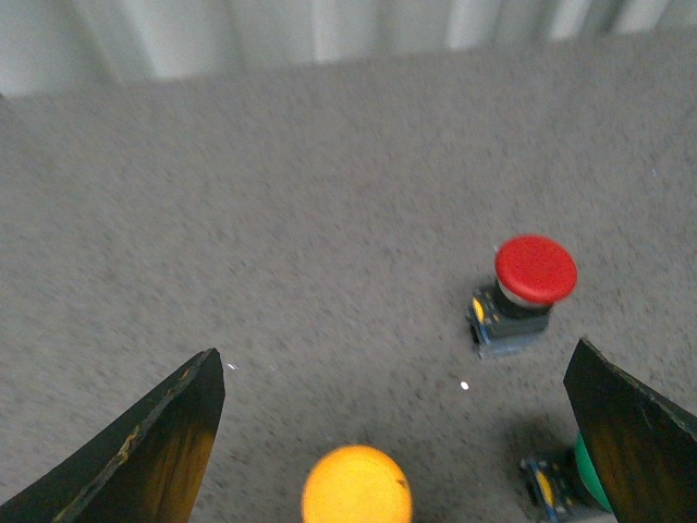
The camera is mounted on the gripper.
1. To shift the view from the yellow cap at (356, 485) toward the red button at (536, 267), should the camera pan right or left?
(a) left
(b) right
(b)
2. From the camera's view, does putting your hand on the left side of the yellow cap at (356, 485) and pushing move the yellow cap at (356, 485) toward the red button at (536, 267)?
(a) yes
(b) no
(a)
